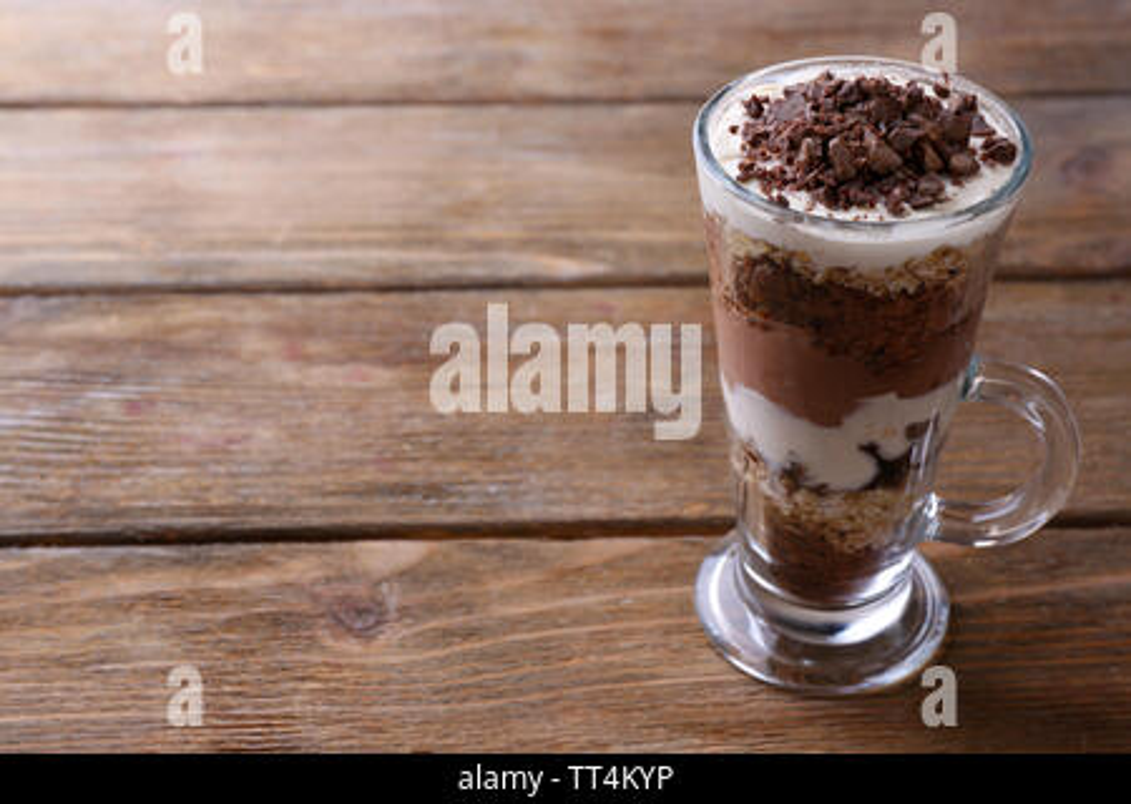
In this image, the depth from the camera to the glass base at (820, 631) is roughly 54cm.
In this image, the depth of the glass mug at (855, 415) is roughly 49cm.
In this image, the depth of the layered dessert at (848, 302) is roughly 47cm.
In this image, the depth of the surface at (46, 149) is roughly 72cm.
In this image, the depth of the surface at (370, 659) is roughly 53cm.
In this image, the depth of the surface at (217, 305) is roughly 65cm.
